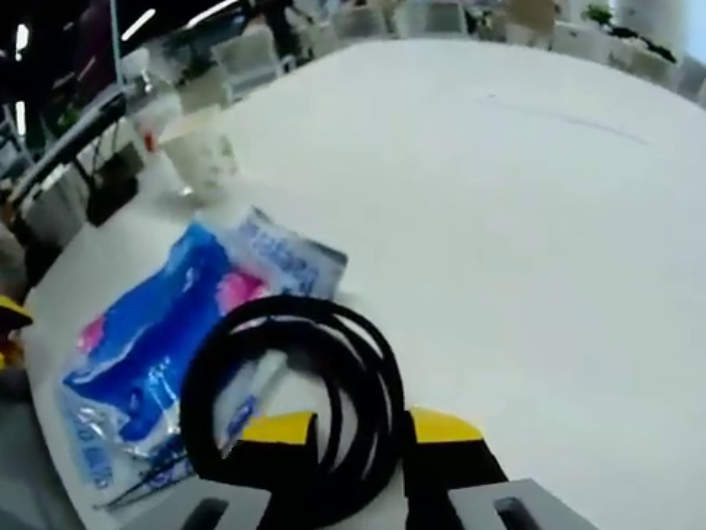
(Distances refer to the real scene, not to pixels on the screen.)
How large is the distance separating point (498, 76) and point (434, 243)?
431 mm

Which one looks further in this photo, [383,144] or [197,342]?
[383,144]

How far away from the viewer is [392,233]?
0.195 m

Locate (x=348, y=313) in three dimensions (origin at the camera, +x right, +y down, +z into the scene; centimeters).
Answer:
(-0.2, 2.2, 13.7)

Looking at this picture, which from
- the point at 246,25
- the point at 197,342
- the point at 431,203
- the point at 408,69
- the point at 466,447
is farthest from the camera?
the point at 246,25

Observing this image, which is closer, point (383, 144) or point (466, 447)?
point (466, 447)

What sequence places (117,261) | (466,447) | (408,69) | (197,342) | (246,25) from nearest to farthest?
1. (466,447)
2. (197,342)
3. (117,261)
4. (408,69)
5. (246,25)

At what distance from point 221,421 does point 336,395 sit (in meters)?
0.058

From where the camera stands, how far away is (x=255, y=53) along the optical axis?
1.821 meters

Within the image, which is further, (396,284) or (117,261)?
(117,261)

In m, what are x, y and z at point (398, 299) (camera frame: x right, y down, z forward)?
(0.024, 0.018, 0.161)

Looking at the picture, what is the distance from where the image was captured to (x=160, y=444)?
11.0cm

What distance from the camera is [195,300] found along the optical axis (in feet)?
0.507

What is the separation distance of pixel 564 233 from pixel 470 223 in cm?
6.5

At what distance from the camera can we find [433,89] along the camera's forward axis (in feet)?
1.255

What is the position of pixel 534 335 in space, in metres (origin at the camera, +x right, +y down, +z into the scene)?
(0.089, 0.034, 0.129)

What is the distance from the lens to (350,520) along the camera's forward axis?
0.091 m

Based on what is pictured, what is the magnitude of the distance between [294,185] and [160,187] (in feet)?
0.747

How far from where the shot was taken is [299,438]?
0.080 metres

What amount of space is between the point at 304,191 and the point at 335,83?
1.165ft

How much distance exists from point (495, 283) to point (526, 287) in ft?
0.058

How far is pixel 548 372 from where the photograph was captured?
11.5 cm

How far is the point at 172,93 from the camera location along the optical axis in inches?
9.47
